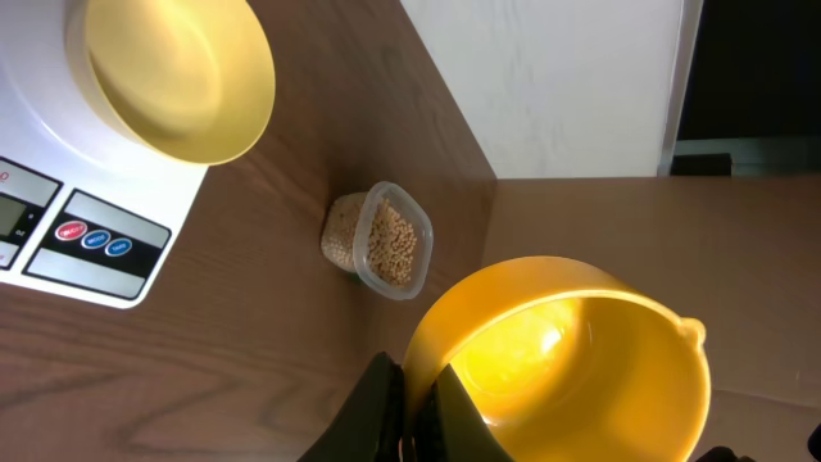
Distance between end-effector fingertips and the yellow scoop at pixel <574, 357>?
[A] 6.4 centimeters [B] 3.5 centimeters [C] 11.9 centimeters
A
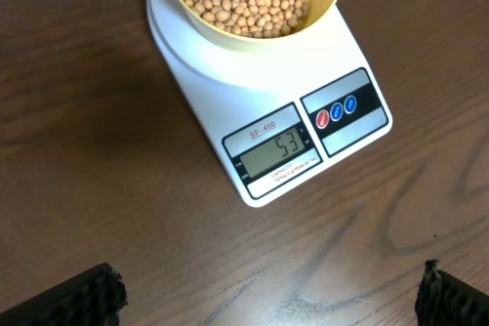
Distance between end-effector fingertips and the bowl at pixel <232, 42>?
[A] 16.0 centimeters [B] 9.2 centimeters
A
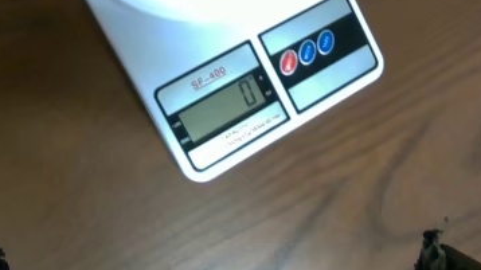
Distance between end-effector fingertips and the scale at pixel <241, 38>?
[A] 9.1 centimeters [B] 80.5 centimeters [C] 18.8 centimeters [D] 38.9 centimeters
C
